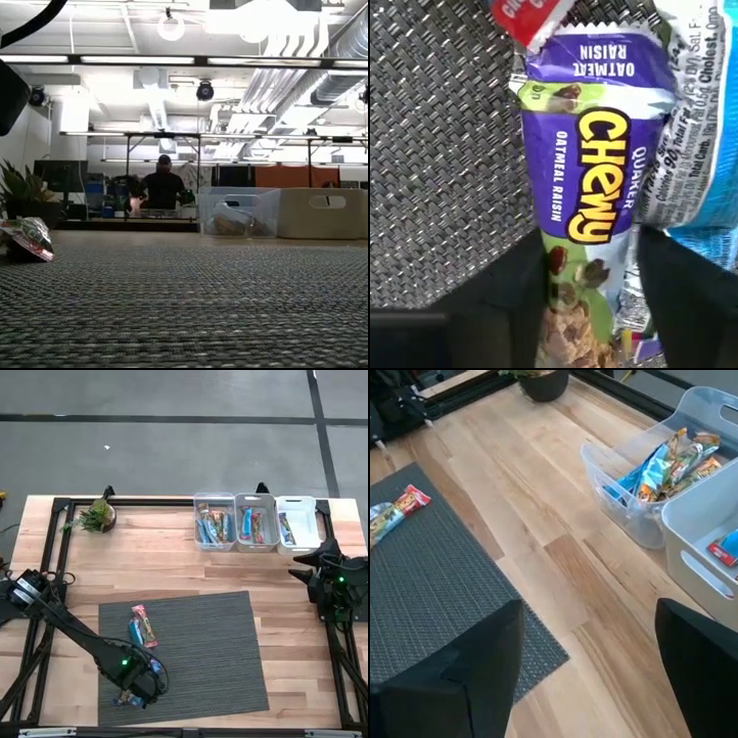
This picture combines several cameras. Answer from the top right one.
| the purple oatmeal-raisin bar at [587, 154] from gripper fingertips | 45 mm |
